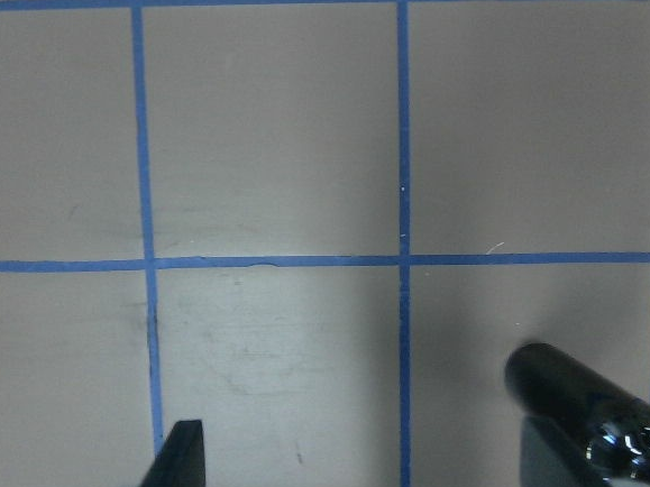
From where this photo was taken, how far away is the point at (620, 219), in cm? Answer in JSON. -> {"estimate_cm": 48.5}
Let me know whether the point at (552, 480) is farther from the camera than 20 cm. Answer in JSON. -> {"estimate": false}
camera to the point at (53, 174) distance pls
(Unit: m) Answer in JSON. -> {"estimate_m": 0.484}
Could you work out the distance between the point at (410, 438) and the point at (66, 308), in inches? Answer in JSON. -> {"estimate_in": 14.0}
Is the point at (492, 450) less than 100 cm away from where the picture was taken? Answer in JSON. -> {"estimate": true}
